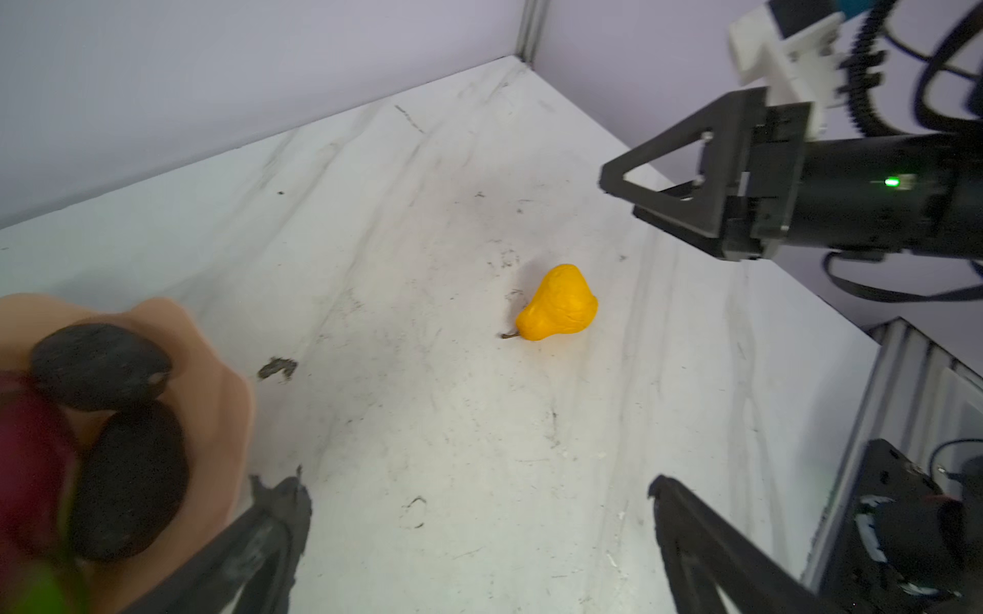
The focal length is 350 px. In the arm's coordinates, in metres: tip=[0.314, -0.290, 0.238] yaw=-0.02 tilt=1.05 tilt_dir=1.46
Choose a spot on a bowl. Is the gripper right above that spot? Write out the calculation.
Bowl: pixel (223, 393)
Going straight down, the gripper lands at: (443, 526)
Gap right in the image ≈ -0.173 m
Gap up in the image ≈ 0.079 m
Image right, in the arm's axes = (cos(yaw), sin(yaw)) = (cos(-0.02), sin(-0.02)) = (1.000, -0.020)
Image up, in the arm's axes = (-sin(yaw), cos(yaw)) = (0.020, 1.000)
Move = gap right × image right + gap up × image up = -0.173 × (1.000, -0.020) + 0.079 × (0.020, 1.000) = (-0.171, 0.082) m
Goal = tip + move = (0.314, -0.290) + (-0.171, 0.082) = (0.143, -0.208) m
Length of the move = √((-0.171)² + 0.082²) = 0.190 m
Lined up (within 0.02 m)? 0.190 ≥ 0.02, so no
